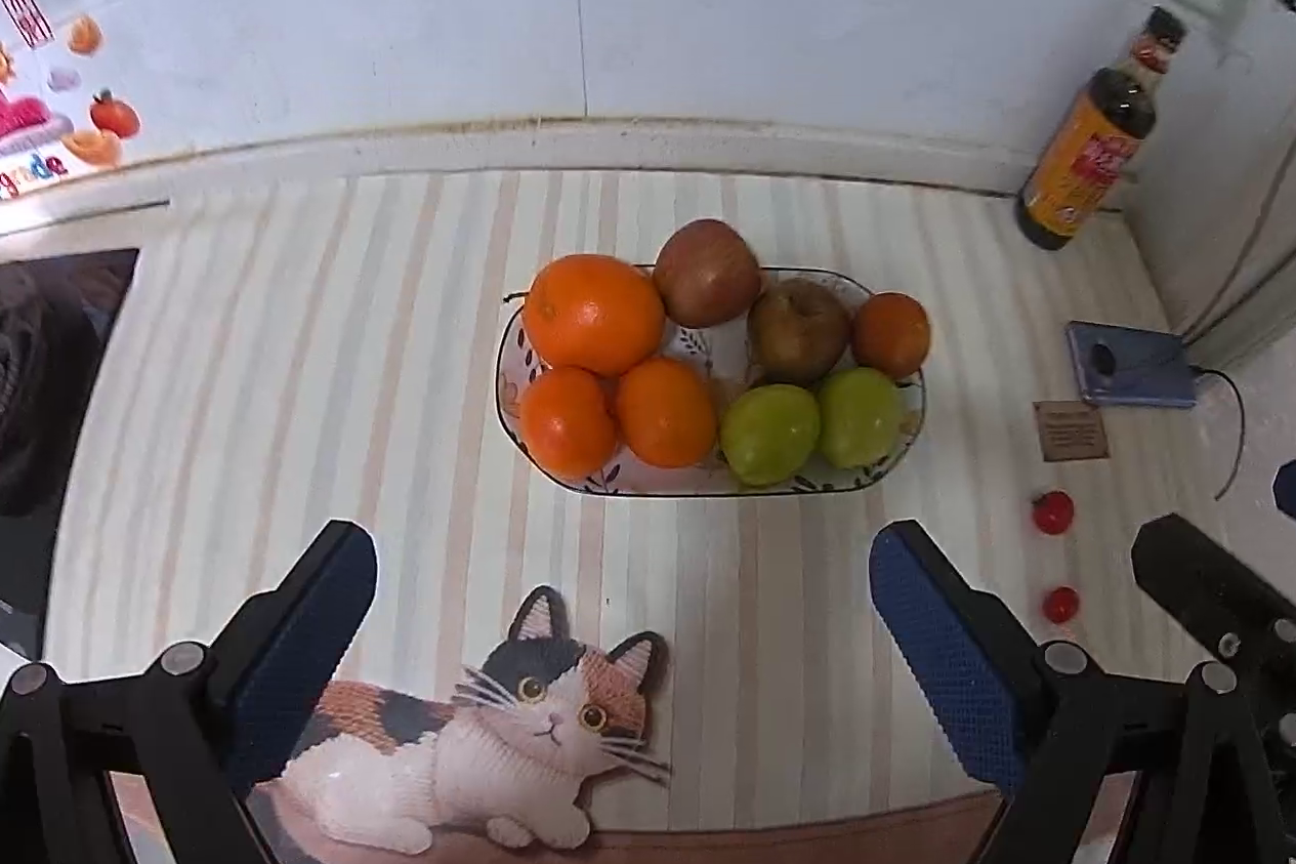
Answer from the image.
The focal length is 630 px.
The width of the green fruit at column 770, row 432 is six centimetres.
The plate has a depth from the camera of forty-two centimetres.
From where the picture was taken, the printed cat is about thirty centimetres away.
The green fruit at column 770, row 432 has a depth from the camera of thirty-four centimetres.
